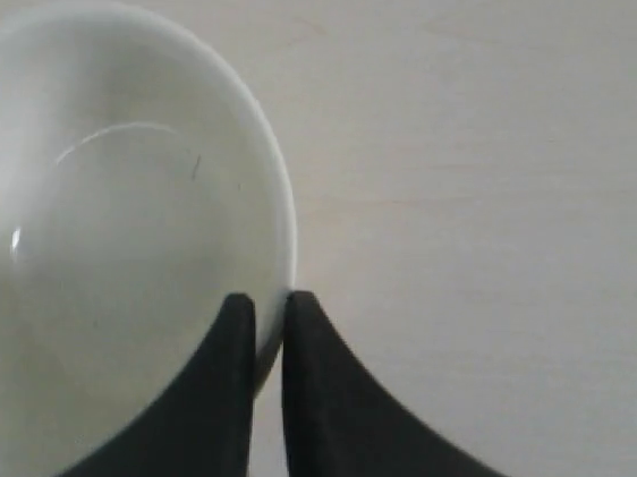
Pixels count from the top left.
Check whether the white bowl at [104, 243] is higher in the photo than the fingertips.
Yes.
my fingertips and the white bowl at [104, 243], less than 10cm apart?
Yes.
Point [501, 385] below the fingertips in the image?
Yes.
